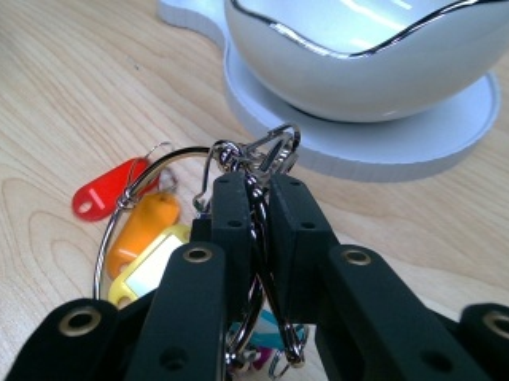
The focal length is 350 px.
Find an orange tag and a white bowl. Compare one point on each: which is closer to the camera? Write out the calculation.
Orange tag: pixel (155, 213), depth ≈ 15.8 cm
White bowl: pixel (361, 59), depth ≈ 12.8 cm
Compare the depths: 12.8 < 15.8
Answer: white bowl
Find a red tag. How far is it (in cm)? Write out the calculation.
Position in the image: (94, 200)
Edge pixels: (75, 213), (144, 170)
Size in the image = √((144 - 75)² + (213 - 170)²) = 81 px
Physical size ≈ 3.9 cm
Distance from the camera = focal length × physical size / size in the image = 350 × 3.9 / 81 = 16.9 cm
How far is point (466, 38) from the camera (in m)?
0.12
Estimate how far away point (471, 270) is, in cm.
15.6
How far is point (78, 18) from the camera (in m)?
0.28
